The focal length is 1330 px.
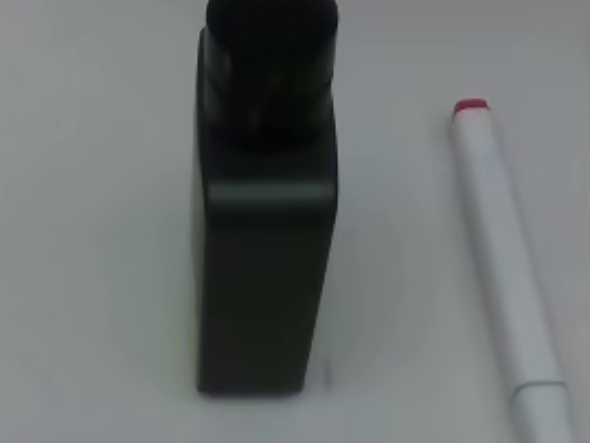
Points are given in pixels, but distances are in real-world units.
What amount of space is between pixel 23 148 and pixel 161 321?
8.7 centimetres

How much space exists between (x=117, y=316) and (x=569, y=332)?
14.6 centimetres

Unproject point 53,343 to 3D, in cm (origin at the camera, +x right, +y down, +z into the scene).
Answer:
(-7.7, 3.9, 41.8)

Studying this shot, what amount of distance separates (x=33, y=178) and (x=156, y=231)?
0.158 ft

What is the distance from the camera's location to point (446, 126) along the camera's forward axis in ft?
1.599

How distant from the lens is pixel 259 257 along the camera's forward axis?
1.135ft

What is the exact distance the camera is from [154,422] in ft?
1.328

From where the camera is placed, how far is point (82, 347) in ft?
1.372

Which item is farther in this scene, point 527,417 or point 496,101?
point 496,101

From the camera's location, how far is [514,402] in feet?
1.359

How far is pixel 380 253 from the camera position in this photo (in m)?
0.451

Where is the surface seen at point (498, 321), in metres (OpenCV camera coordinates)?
(0.064, 0.032, 0.428)

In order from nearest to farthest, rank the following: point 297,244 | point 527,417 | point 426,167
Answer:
point 297,244
point 527,417
point 426,167

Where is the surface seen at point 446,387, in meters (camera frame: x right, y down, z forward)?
(0.047, 0.052, 0.422)

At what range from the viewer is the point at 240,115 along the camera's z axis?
1.074ft

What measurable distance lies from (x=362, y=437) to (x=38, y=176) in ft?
0.477

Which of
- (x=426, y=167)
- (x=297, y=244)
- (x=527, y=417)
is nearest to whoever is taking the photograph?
(x=297, y=244)

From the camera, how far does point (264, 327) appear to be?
0.376 metres

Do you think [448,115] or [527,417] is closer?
[527,417]

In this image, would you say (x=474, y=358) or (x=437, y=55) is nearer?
(x=474, y=358)

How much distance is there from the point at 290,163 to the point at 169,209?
0.416ft

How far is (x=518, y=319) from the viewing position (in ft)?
1.390

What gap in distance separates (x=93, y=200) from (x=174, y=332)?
60 millimetres
